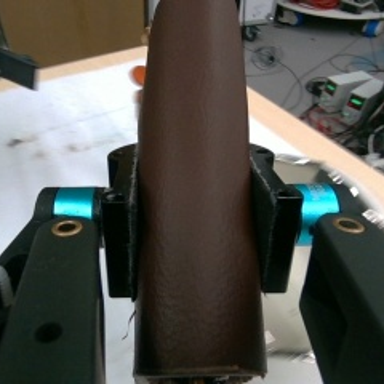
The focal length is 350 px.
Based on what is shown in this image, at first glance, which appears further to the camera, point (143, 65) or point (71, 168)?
point (143, 65)

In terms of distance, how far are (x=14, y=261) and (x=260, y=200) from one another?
0.06 metres

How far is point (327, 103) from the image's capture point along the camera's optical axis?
1630 millimetres

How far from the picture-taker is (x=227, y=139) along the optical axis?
9.9 centimetres

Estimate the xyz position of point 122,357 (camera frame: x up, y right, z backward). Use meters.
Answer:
(-0.113, -0.048, -0.232)

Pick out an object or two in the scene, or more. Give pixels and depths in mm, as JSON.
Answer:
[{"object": "pouch", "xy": [197, 184], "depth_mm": 92}]

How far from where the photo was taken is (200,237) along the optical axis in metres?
0.09

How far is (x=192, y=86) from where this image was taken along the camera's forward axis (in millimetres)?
103

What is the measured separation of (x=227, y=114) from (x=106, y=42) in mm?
1972

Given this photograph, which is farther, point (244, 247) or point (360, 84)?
point (360, 84)

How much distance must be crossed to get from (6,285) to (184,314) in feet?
0.13

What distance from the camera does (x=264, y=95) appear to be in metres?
1.82

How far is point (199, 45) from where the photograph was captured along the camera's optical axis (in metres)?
0.11

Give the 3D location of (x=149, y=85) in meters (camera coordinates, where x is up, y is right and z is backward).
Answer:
(0.034, -0.014, -0.110)

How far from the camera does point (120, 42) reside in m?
1.89

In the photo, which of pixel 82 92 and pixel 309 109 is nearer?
pixel 82 92

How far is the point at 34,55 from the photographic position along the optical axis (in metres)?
1.71

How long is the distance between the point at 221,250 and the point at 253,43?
2.45 metres
